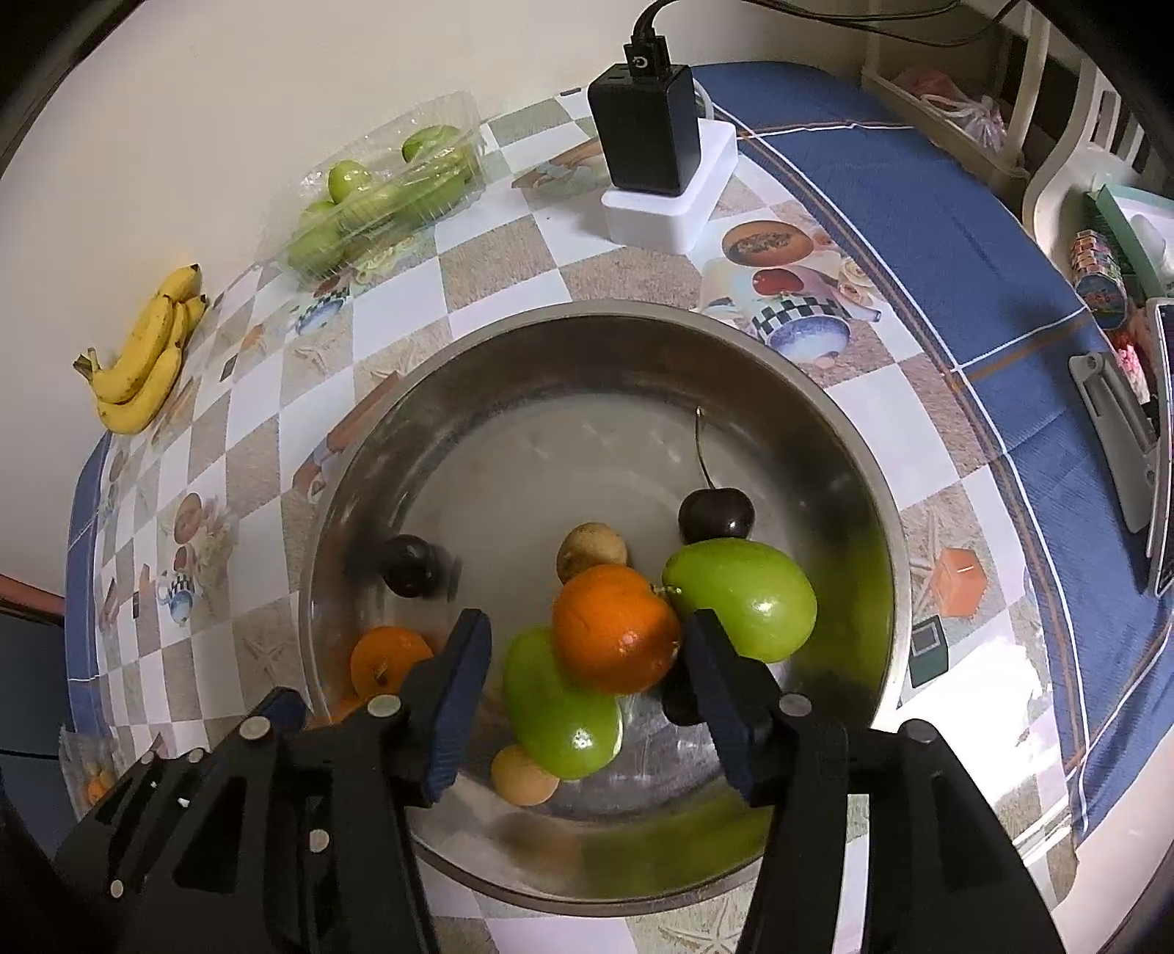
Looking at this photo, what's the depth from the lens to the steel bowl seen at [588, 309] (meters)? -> Approx. 0.170 m.
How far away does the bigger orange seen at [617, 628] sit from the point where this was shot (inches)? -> Approx. 4.7 in.
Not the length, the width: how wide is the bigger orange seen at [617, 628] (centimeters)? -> Approx. 4.0 cm.
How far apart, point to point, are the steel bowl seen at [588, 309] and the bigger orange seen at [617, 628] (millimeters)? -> Approx. 124 mm.
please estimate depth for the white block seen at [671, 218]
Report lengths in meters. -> Approx. 0.186 m.
